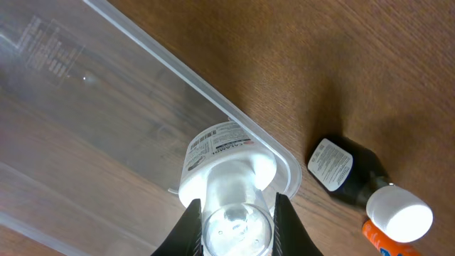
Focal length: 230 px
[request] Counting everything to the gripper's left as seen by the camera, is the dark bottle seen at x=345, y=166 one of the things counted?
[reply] no
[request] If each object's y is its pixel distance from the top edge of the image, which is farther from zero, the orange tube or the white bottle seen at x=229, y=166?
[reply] the orange tube
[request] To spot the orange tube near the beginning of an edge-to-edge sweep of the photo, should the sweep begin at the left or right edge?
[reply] right
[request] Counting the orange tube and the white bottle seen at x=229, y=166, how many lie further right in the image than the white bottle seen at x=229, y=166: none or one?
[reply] one
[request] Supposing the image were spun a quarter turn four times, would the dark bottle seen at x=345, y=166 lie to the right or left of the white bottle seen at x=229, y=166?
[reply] right
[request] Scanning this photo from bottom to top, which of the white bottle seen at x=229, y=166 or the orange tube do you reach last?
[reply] the white bottle
